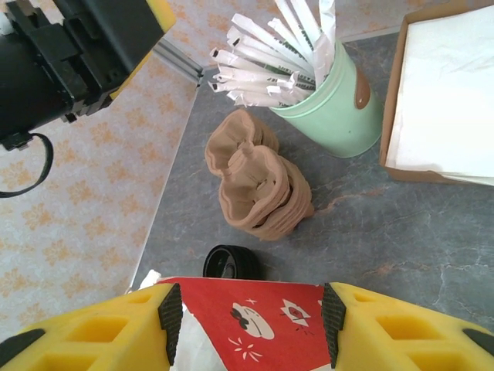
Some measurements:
(1) Project the fingertip-to-cardboard box at pixel column 431, row 177 vector onto the approach axis: how long is it, in mm?
Solution: ~233 mm
(2) Is the gripper to the left of the cardboard box at pixel column 431, row 177 in the image? Answer yes or no.
Solution: Yes
